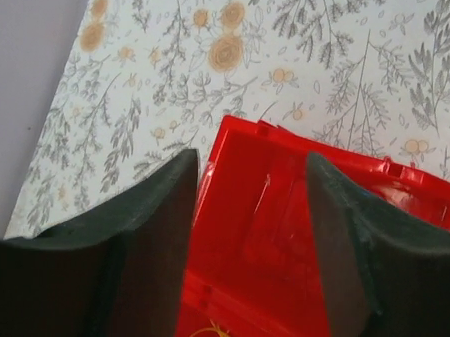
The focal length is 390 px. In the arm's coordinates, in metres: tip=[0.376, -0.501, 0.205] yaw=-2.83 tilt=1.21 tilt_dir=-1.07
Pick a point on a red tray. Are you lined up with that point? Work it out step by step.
Red tray: pixel (253, 283)
Going straight down, the gripper lands at: (360, 196)
Error right in the picture ≈ -0.071 m
Error up in the picture ≈ -0.062 m
Picture right, in the arm's axes = (cos(yaw), sin(yaw)) = (cos(-2.83), sin(-2.83)) = (-0.952, -0.307)
Picture up, in the arm's axes = (-sin(yaw), cos(yaw)) = (0.307, -0.952)
Move = error right × picture right + error up × picture up = -0.071 × (-0.952, -0.307) + (-0.062) × (0.307, -0.952) = (0.049, 0.081) m
Target = tip + move = (0.376, -0.501) + (0.049, 0.081) = (0.425, -0.420) m
Length of the move = √(0.049² + 0.081²) = 0.095 m
Lined up (within 0.02 m)? 0.095 ≥ 0.02, so no
